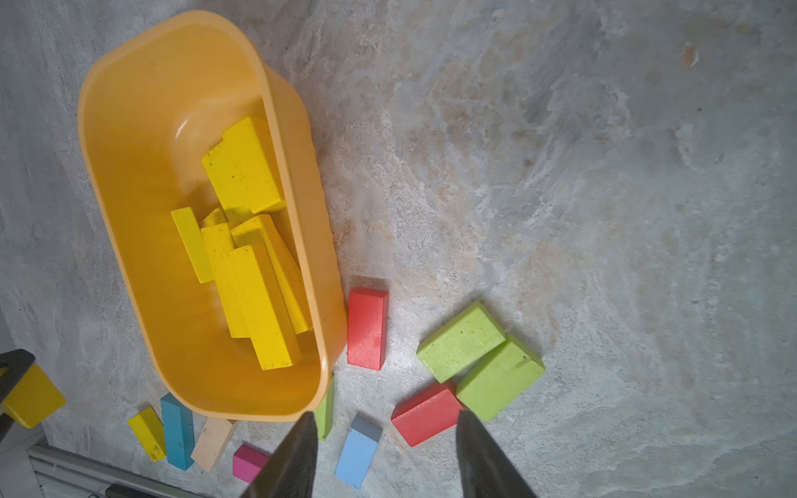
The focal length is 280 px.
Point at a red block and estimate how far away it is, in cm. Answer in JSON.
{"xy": [366, 299], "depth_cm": 21.9}
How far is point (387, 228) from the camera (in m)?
0.218
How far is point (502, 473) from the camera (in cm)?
6.6
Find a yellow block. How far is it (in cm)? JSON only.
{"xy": [270, 327], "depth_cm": 21.0}
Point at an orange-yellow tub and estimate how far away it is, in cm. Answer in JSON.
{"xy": [187, 78], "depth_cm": 20.3}
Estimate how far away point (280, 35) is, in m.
0.209
